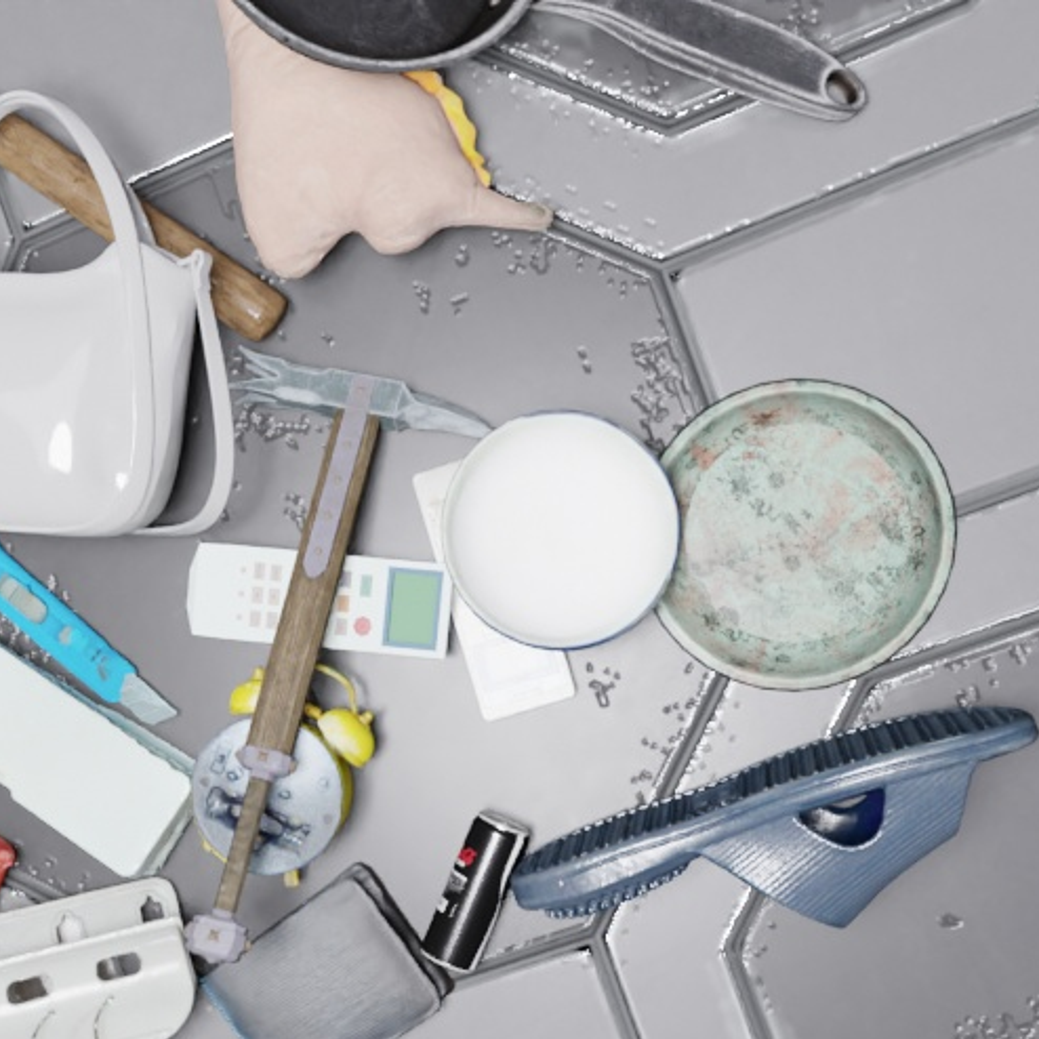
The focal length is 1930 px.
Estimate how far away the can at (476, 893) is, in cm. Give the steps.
Endpoints: (508, 815), (442, 970)
True span ≈ 8.8 cm
Apparent span = √((508 − 442)² + (970 − 815)²) = 168 px
Depth = focal length × true span ÷ apparent span = 1930 × 8.8 ÷ 168 = 101.1 cm
